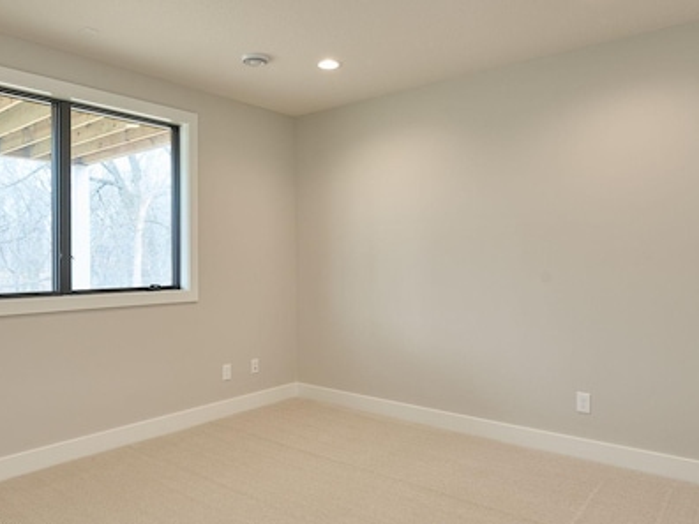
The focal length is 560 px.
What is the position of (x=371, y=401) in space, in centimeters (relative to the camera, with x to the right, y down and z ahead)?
(17, 112, 450)

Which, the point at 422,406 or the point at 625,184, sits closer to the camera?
the point at 625,184

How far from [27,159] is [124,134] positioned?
0.71m

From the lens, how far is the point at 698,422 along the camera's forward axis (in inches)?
122

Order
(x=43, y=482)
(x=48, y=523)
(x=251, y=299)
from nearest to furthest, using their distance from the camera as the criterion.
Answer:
(x=48, y=523) → (x=43, y=482) → (x=251, y=299)

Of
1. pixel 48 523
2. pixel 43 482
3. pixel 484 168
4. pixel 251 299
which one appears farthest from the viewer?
pixel 251 299

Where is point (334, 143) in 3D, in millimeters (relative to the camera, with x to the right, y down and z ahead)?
(-131, -994, 4720)

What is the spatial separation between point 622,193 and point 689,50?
2.67 feet

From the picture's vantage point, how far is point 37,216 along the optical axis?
3.35 metres

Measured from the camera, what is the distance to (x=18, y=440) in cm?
316

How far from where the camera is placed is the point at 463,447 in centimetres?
366

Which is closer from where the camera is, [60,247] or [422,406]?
[60,247]

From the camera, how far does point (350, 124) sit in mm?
4611

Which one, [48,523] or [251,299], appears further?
[251,299]

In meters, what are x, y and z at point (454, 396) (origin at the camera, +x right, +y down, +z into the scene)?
(0.75, 0.96, 4.05)

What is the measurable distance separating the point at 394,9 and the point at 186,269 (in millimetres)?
2307

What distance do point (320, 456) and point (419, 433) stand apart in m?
0.83

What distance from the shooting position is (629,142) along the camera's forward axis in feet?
10.8

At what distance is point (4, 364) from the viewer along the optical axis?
122 inches

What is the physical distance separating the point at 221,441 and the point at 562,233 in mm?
2589

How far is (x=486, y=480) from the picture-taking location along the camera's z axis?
311 cm

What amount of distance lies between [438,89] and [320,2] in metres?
1.54

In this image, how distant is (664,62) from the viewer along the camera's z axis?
3171 mm
